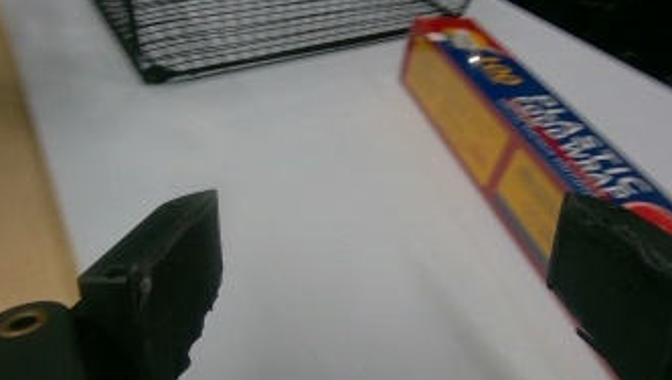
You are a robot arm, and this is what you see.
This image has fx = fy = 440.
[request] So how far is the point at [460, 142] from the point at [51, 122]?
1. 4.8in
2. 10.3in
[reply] 2
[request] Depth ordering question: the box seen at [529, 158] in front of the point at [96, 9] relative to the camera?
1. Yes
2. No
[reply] 1
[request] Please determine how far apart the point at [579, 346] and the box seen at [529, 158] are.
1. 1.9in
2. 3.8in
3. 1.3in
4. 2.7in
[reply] 2
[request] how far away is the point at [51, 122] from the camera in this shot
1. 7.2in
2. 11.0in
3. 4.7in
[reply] 2
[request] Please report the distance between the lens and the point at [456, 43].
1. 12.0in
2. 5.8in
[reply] 1
